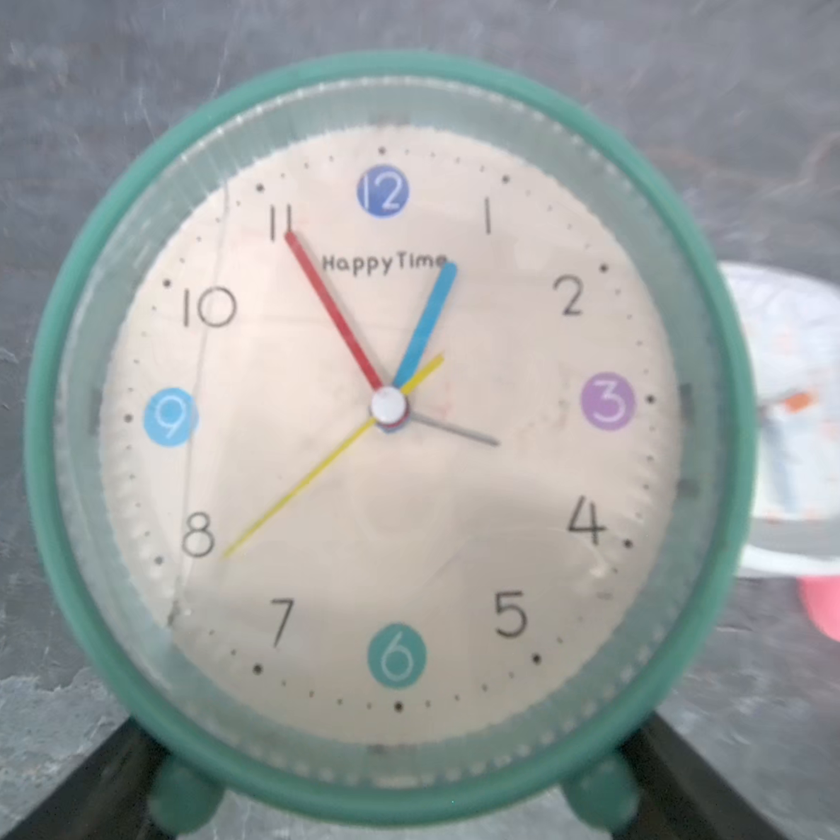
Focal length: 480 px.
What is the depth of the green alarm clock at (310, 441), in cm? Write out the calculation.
Physical size ≈ 12.7 cm
Opposite edges: (25, 445), (754, 436)
Size in pixels = √((754 - 25)² + (445 - 436)²) = 729 px
Distance from the camera = focal length × physical size / size in pixels = 480 × 12.7 / 729 = 8.4 cm
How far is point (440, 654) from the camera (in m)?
0.083
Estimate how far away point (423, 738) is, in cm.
8.0
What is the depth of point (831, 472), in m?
0.153
